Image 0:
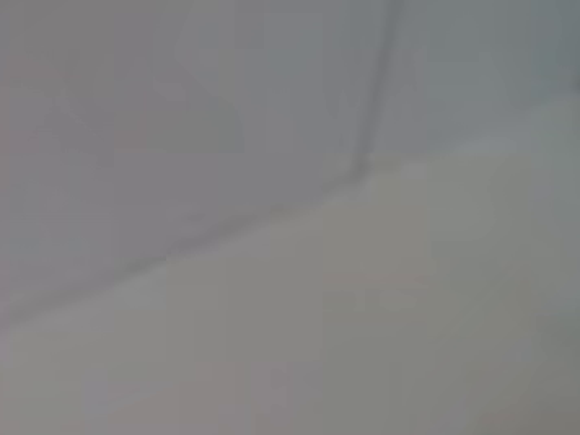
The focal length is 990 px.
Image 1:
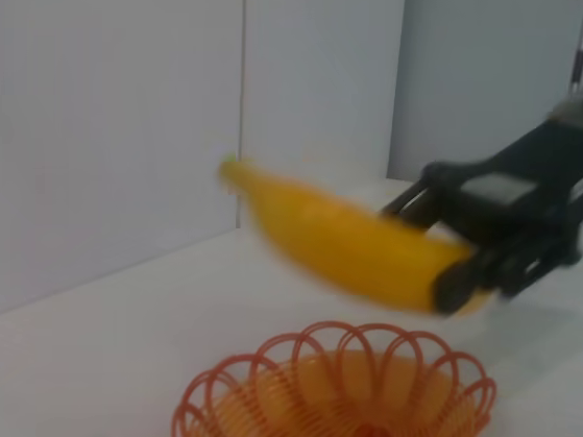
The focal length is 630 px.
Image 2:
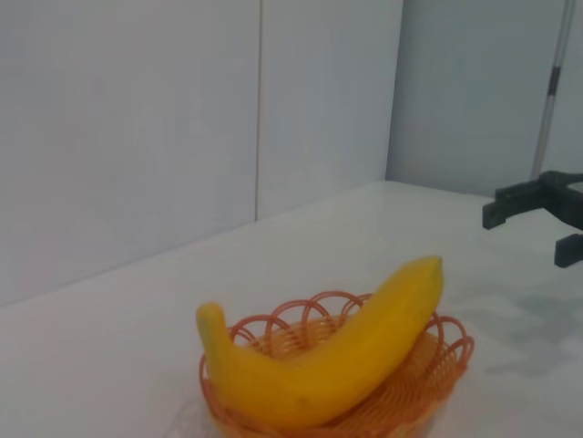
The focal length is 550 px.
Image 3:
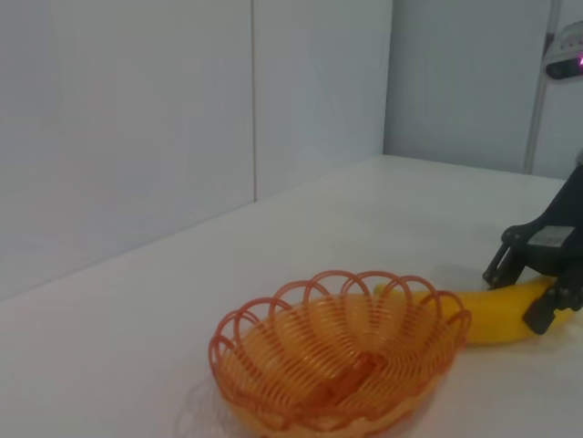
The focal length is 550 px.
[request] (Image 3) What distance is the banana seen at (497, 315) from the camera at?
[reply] Estimated at 40.5 centimeters.
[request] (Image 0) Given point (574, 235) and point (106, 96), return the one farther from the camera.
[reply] That's point (574, 235).
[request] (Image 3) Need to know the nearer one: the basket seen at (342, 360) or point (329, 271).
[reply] The basket seen at (342, 360) is closer to the camera.
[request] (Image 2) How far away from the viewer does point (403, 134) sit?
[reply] That's 102.4 centimeters.
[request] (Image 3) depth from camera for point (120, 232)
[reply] 56.2 centimeters.
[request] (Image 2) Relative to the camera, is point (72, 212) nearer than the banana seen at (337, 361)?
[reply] no
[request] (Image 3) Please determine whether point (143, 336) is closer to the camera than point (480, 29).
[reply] yes
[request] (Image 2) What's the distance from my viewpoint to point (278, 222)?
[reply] Somewhere near 73.5 centimeters.
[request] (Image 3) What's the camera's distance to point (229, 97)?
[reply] I'd estimate 65.1 centimeters.
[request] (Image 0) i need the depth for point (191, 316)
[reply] Somewhere near 53.6 centimeters.
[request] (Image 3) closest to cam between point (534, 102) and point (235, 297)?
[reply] The closer one is point (235, 297).
